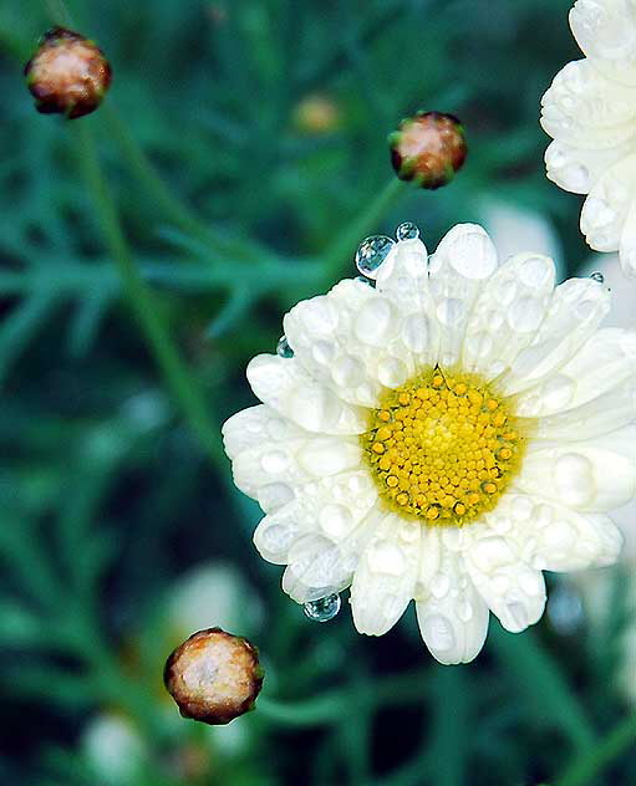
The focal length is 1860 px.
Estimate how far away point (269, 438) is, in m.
0.17
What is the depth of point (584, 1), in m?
0.17
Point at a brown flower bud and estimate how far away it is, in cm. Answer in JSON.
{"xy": [214, 677], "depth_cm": 16.4}
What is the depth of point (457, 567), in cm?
16.9
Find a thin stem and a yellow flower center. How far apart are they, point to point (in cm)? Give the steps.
Thin stem: at (147, 305), depth ≈ 19.7 cm
Yellow flower center: at (442, 448), depth ≈ 17.5 cm
Offset in the image plane ≈ 3.3 cm
Depth offset = 19.7 − 17.5 = 2.2 cm
Total distance = √(offset in the image plane² + depth offset²) = √(3.3² + 2.2²) = 4.0 cm
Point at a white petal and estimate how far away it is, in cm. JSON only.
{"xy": [458, 282], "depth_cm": 16.8}
